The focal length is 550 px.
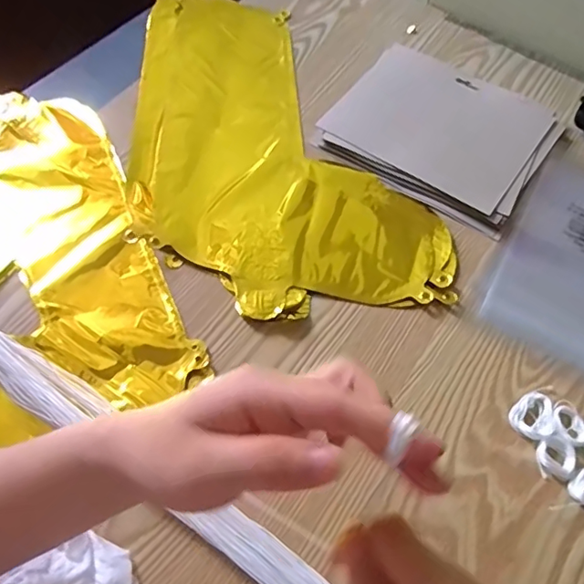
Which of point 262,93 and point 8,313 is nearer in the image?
point 8,313

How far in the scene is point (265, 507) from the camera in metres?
0.371

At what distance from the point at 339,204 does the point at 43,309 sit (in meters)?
0.276

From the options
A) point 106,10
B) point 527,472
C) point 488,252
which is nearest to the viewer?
point 527,472

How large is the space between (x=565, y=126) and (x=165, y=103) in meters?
0.420

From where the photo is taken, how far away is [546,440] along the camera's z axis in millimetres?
404

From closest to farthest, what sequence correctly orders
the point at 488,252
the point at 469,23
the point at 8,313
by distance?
1. the point at 8,313
2. the point at 488,252
3. the point at 469,23

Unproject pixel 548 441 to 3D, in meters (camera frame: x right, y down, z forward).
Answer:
(0.188, 0.109, 0.403)

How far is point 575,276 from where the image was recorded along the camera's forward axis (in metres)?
0.497

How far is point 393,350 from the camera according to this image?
0.445 metres

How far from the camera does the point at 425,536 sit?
0.370 meters

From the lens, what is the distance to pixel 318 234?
49.9 cm

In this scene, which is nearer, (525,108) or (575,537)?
(575,537)

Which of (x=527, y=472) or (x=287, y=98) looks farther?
(x=287, y=98)

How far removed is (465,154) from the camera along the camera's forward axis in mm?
562

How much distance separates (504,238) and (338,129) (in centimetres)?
19.7

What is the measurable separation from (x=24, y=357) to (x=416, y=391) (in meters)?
0.298

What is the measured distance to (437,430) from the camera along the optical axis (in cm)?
41.3

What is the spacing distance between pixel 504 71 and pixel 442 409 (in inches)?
17.25

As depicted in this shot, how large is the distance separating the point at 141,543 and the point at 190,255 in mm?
232

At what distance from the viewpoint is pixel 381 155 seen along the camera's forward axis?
56.3cm

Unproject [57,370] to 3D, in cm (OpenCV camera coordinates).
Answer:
(-17.4, 5.9, 40.5)

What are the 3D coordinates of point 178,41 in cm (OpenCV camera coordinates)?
(-12.8, -28.1, 62.4)
